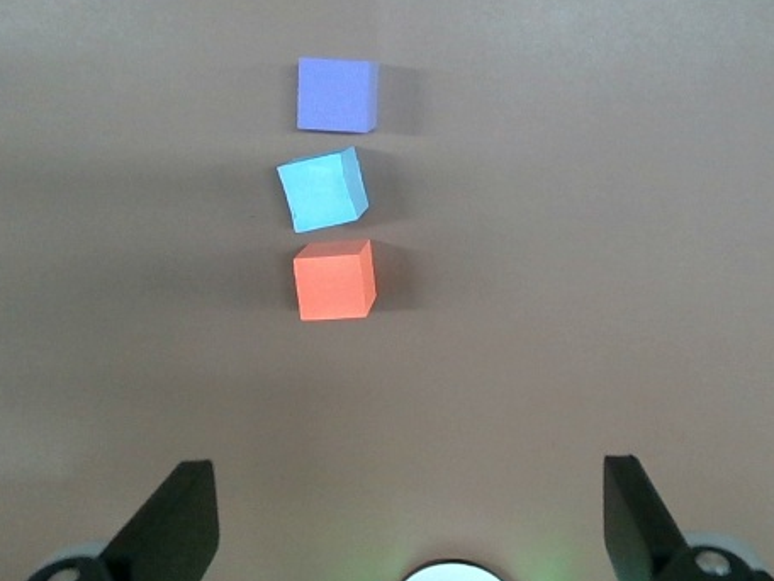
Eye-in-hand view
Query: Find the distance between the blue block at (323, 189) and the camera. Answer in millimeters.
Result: 576 mm.
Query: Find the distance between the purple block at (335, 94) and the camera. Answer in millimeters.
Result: 554 mm.
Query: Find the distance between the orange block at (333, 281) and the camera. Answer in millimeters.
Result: 599 mm.
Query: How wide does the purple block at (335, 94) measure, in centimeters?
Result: 6.7 cm.
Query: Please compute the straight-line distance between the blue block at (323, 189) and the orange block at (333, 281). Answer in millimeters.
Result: 85 mm.
